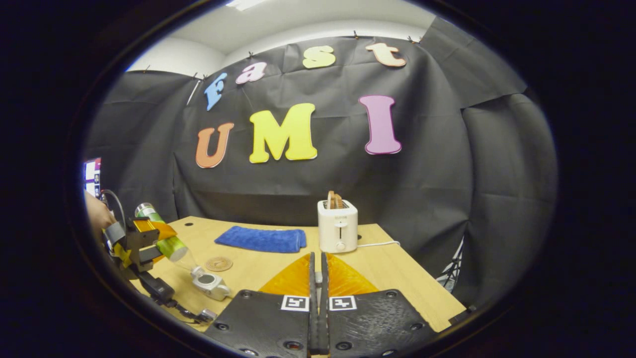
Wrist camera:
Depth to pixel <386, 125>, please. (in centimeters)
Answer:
52.5
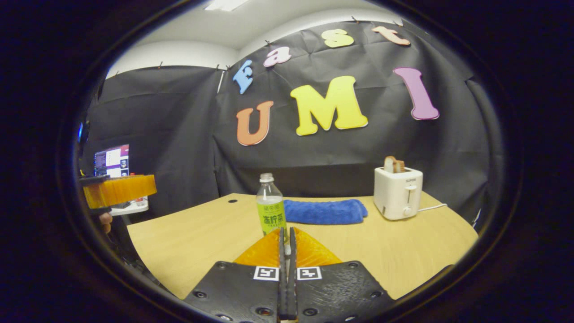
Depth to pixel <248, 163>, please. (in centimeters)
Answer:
89.3
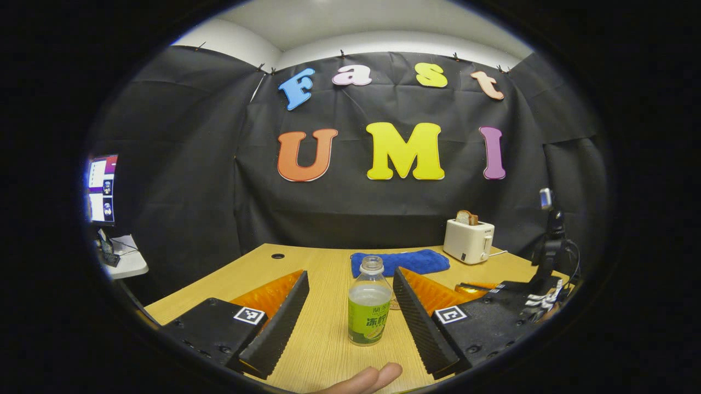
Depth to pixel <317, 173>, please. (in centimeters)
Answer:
73.3
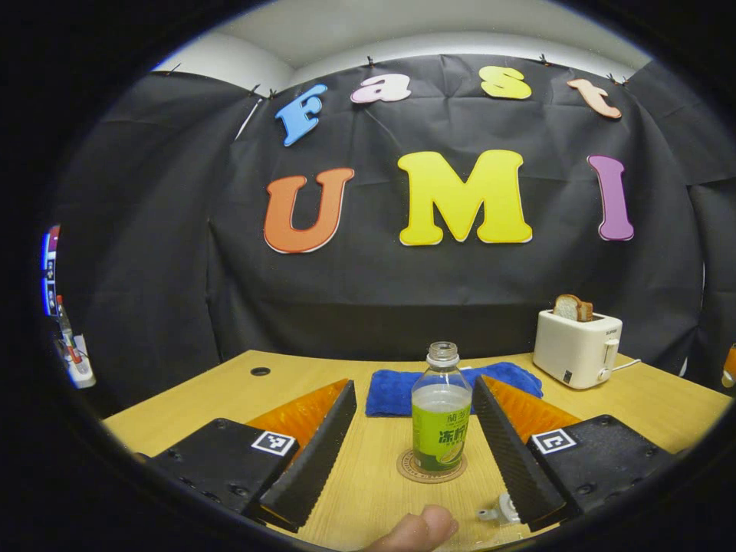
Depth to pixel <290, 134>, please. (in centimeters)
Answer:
73.5
